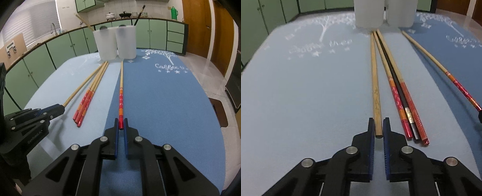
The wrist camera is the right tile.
[INFO] nearer to lens (the blue tablecloth at <296, 101> / point <378, 188>): point <378, 188>
[INFO] depth at the plain bamboo chopstick at <374, 77>: 0.188 m
[INFO] the blue tablecloth at <296, 101> distance from the plain bamboo chopstick at <374, 77>: 0.109 m
[INFO] point <378, 188> → point <319, 66> length: 0.188 m
[INFO] point <460, 126> z-depth: 0.139 m
[INFO] point <395, 55> z-depth: 0.227 m
[INFO] point <319, 66>-to-point <365, 42> depth gap: 0.037 m
